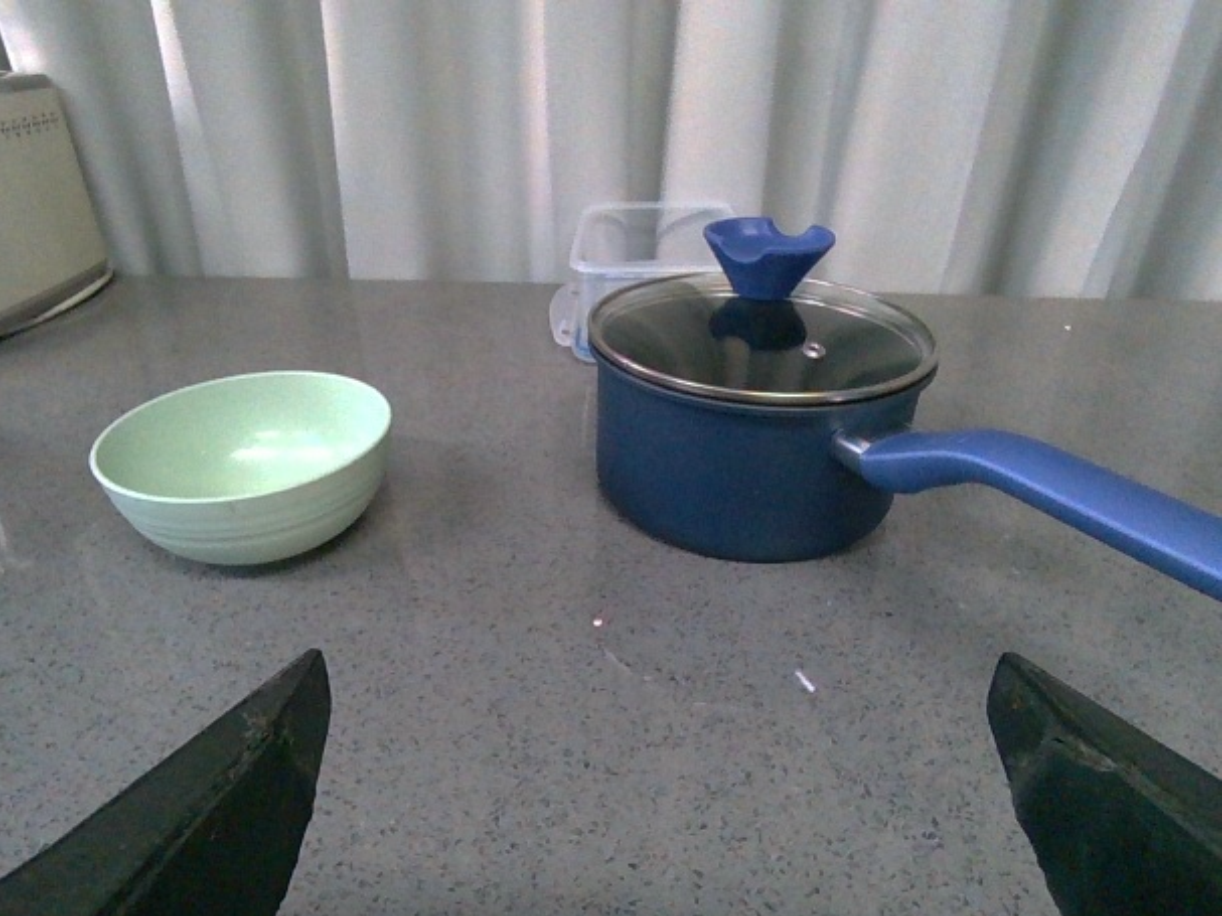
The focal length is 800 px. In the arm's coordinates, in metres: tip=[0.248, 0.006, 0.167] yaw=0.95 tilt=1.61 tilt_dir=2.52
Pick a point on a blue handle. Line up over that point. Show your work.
Blue handle: pixel (764, 260)
Going straight down, the gripper lands: below the picture
Error right in the picture ≈ 0.074 m
Error up in the picture ≈ 0.295 m
Picture right, in the arm's axes = (cos(yaw), sin(yaw)) = (cos(0.95), sin(0.95)) = (0.582, 0.813)
Picture up, in the arm's axes = (-sin(yaw), cos(yaw)) = (-0.813, 0.582)
Move = error right * picture right + error up * picture up = 0.074 * (0.582, 0.813) + 0.295 * (-0.813, 0.582) = (-0.197, 0.232) m
New position = tip + move = (0.248, 0.006) + (-0.197, 0.232) = (0.051, 0.238) m
Length of the move = sqrt((-0.197)^2 + 0.232^2) = 0.304 m
Already lined up (within 0.02 m)? 0.304 >= 0.02, so no
